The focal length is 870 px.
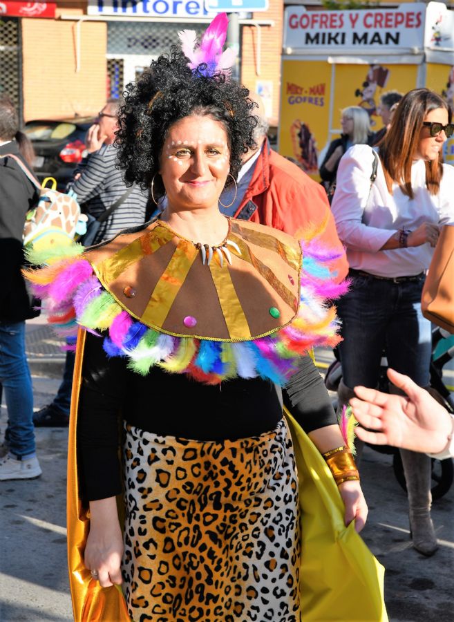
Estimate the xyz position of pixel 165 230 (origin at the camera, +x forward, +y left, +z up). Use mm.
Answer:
(2406, 170, 222)

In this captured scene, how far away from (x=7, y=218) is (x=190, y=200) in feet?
7.79

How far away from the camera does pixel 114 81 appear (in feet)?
69.6

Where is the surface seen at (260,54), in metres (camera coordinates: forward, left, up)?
(21.00, -0.80, 6.18)

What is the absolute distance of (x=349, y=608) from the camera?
2.35 meters

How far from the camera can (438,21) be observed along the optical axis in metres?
10.8

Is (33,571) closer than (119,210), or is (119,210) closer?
(33,571)

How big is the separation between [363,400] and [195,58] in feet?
3.61

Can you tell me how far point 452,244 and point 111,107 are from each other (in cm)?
381

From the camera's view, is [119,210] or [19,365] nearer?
[19,365]

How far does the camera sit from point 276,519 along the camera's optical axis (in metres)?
2.37

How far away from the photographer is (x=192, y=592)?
231 cm

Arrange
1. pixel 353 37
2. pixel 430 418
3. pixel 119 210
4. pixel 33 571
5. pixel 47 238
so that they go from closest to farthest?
pixel 430 418, pixel 47 238, pixel 33 571, pixel 119 210, pixel 353 37

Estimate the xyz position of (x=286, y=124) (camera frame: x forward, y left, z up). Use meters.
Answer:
(11.88, -0.81, 2.54)

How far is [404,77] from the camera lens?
11.1 meters

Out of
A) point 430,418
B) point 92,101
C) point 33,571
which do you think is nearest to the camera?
point 430,418

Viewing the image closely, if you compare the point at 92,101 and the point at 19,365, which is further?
the point at 92,101

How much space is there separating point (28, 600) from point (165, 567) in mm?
1643

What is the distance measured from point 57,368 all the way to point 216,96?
5.17m

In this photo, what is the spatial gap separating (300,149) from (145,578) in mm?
9931

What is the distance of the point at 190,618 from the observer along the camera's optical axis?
2.32m

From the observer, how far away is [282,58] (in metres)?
11.6

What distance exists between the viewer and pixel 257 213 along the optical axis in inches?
140
